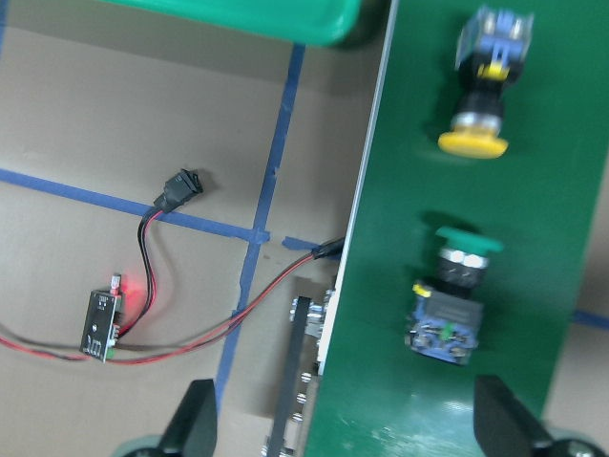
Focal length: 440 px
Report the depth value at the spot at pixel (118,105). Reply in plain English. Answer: Along the camera's viewing axis, the spot at pixel (118,105) is 14.5 in out.
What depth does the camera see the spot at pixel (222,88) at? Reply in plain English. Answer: The camera depth at the spot at pixel (222,88) is 14.4 in.
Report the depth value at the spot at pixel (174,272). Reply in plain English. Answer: Looking through the camera, the spot at pixel (174,272) is about 14.8 in away.
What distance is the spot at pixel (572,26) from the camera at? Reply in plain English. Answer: The spot at pixel (572,26) is at a depth of 11.3 in.
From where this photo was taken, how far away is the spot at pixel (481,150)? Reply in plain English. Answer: Measured from the camera, the spot at pixel (481,150) is 10.9 in away.
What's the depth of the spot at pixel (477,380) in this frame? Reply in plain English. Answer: In camera coordinates, the spot at pixel (477,380) has a depth of 5.6 in.
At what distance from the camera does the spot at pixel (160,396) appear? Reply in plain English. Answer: The spot at pixel (160,396) has a depth from the camera of 15.0 in.
